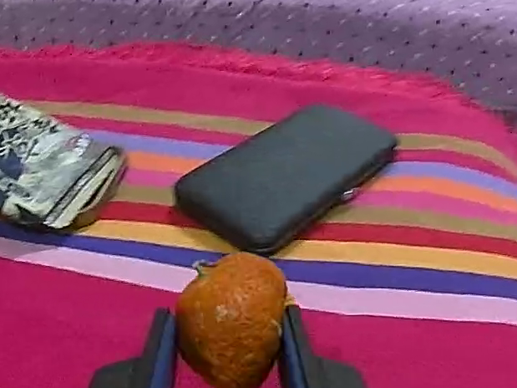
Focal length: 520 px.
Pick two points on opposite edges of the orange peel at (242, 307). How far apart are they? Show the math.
True size ≈ 3.4 cm
Edges: (197, 374), (272, 263)
Size in pixels = √((272 - 197)² + (374 - 263)²) = 134 px
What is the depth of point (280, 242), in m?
0.277
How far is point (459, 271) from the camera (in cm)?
26.0
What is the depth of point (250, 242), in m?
0.276
